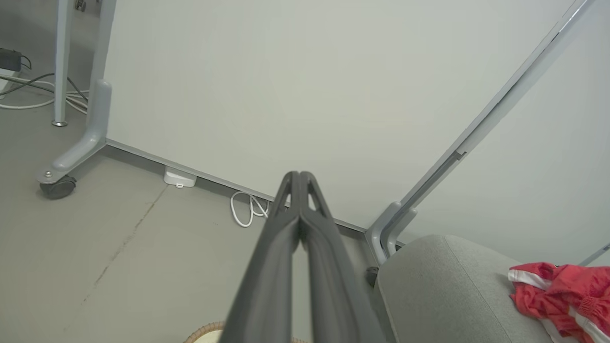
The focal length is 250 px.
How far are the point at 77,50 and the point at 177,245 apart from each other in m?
1.270

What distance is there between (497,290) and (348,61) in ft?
1.978

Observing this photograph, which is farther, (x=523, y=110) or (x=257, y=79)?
(x=523, y=110)

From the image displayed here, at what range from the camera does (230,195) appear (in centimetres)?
85.9

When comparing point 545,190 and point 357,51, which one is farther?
point 545,190

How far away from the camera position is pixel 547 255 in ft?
3.726

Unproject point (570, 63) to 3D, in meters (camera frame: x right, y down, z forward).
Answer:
(0.749, -0.303, 0.630)

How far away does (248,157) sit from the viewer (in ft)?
2.440

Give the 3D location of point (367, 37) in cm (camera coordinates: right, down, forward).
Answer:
(15.3, -32.8, 57.9)

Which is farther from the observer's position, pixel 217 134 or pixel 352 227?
pixel 352 227

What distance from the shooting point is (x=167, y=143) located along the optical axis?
700 millimetres

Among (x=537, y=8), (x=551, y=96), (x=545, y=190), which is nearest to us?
(x=537, y=8)

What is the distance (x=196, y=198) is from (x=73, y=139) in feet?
1.364

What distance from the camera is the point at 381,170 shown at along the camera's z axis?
802 millimetres

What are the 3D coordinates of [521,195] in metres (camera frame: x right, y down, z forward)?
(0.825, 0.091, 0.904)

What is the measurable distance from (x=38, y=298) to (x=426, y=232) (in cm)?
113.0

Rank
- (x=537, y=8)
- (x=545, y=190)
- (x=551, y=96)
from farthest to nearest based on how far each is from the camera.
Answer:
(x=545, y=190) > (x=551, y=96) > (x=537, y=8)

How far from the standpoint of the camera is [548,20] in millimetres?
571

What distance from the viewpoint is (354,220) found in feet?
3.023

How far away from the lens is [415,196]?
2.889 ft

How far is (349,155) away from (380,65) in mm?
272

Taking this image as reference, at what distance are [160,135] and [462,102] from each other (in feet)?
2.865

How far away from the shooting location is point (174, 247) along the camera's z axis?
2.027 feet
